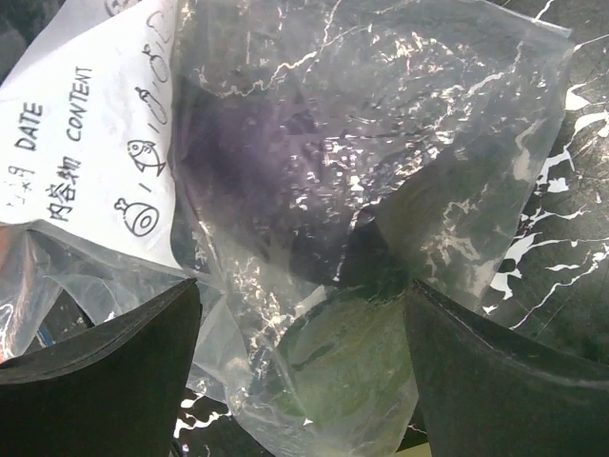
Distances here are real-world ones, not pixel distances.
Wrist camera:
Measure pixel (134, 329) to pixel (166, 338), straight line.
It's about 1.7 centimetres.

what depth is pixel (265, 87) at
Somewhere near 21.2 centimetres.

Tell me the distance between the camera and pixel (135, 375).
It's 9.2 centimetres away.

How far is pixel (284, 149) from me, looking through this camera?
It's 20.2 centimetres away.

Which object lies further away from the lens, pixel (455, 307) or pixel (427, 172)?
I think pixel (427, 172).

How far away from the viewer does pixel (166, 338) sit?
11.1 centimetres.

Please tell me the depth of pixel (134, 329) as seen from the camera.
It's 9.5 centimetres away.

